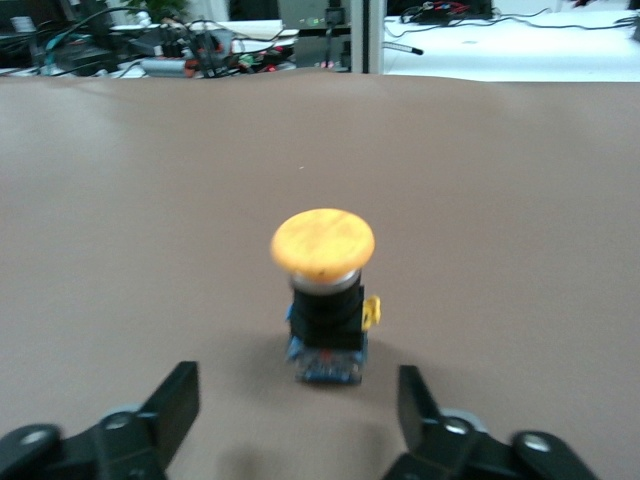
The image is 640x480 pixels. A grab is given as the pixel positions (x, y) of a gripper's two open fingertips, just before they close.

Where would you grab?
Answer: [[255, 300], [401, 289]]

